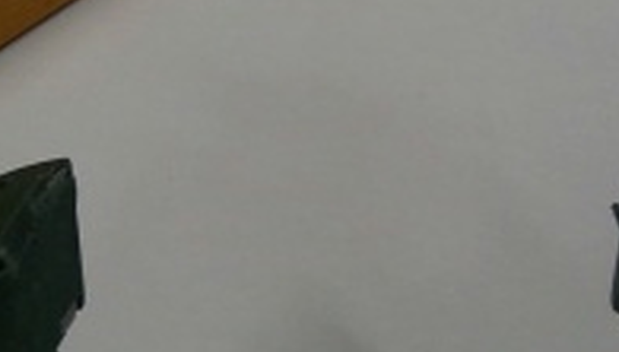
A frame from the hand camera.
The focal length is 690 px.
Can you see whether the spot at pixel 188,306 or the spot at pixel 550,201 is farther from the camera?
spot at pixel 550,201
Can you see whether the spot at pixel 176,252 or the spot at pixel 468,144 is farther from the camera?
spot at pixel 468,144
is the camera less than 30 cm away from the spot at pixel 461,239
Yep
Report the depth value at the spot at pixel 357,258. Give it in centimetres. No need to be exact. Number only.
16
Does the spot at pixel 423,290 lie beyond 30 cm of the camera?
Nope
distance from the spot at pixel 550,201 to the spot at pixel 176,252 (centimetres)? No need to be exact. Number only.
9
